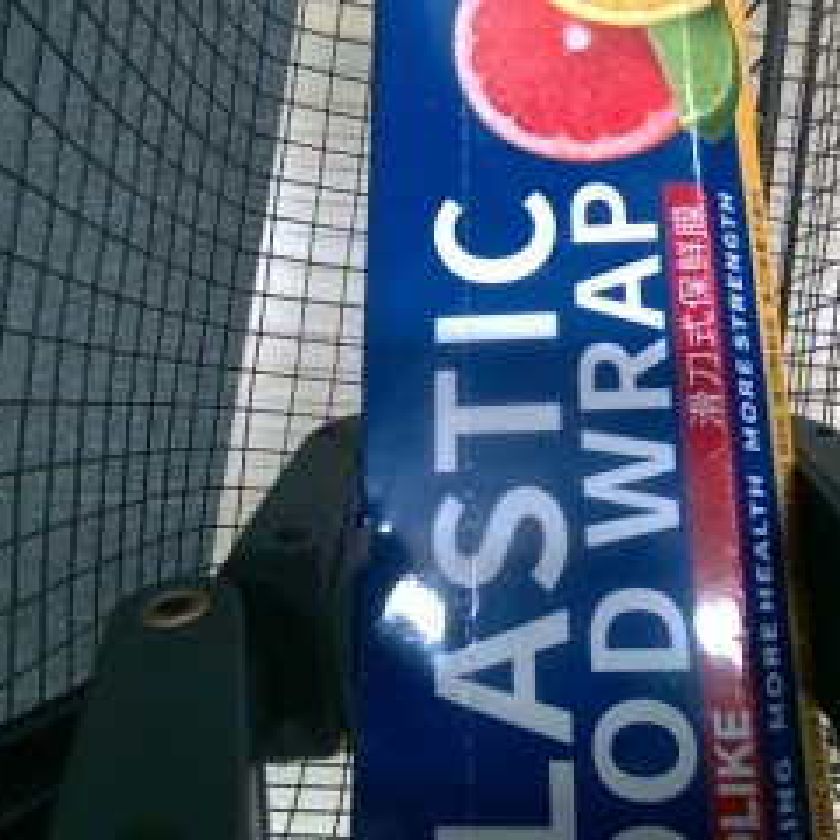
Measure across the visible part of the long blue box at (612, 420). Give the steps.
Physical size ≈ 4.5 cm
Edges: (362, 420), (785, 420)
Size in the image = 785 - 362 = 423 px
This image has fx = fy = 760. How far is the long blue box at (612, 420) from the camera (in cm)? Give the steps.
Distance = focal length * physical size / size in the image = 760 * 4.5 / 423 = 8.1 cm
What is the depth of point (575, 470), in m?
0.08
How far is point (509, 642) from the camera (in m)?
0.08
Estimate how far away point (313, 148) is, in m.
0.30
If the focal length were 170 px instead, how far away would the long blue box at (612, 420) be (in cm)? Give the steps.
Distance = focal length * physical size / size in the image = 170 * 4.5 / 423 = 1.8 cm
